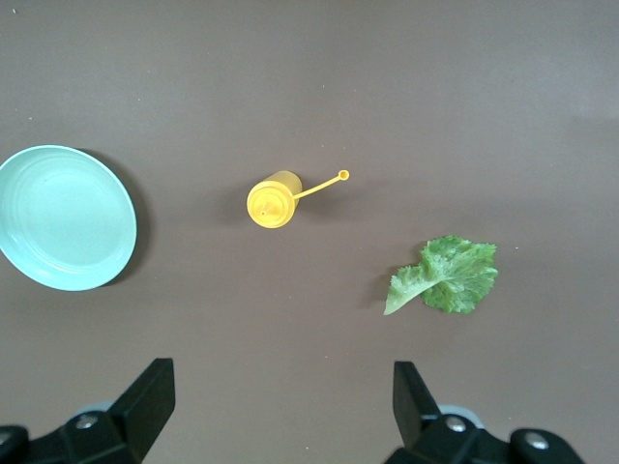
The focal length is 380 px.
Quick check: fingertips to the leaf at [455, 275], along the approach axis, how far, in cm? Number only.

34.0

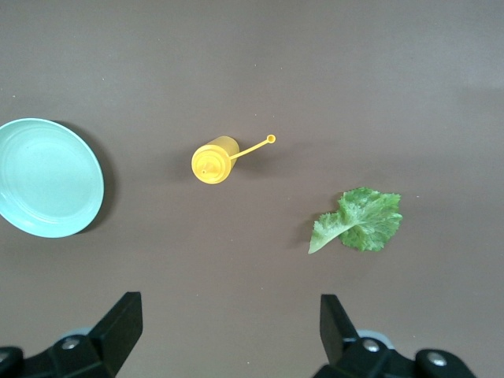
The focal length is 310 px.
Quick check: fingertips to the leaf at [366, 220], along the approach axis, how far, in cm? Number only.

33.5

